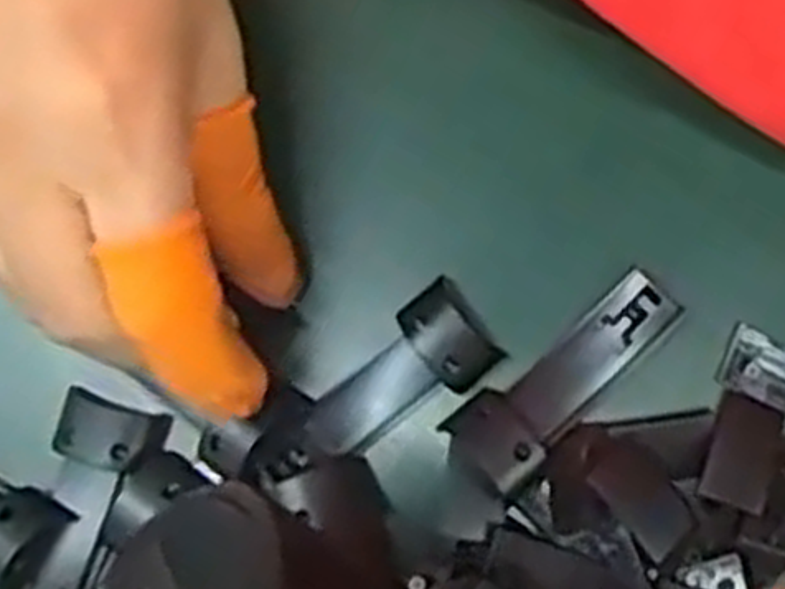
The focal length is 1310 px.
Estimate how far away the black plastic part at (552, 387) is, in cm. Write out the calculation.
Edge pixels: (649, 276), (461, 475)
Physical size ≈ 6.5 cm
Apparent size = √((649 - 461)² + (475 - 276)²) = 274 px
Distance from the camera = focal length × physical size / apparent size = 1310 × 6.5 / 274 = 31.1 cm
